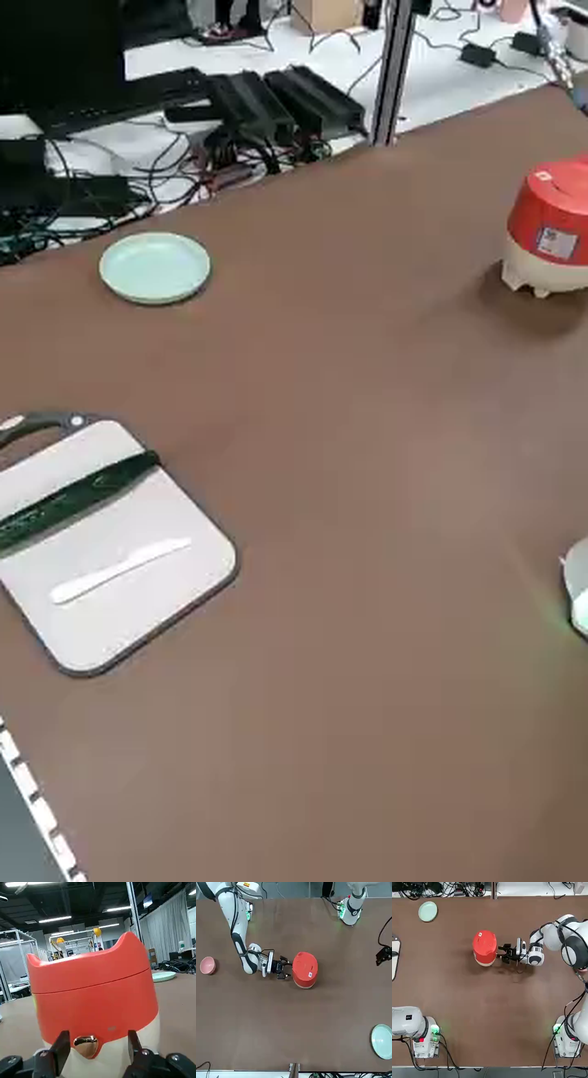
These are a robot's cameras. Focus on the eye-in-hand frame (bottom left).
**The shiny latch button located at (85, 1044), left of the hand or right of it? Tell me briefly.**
Left.

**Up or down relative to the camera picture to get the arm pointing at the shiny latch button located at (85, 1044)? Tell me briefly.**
Down.

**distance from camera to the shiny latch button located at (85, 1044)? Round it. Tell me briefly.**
About 0.16 m from the camera.

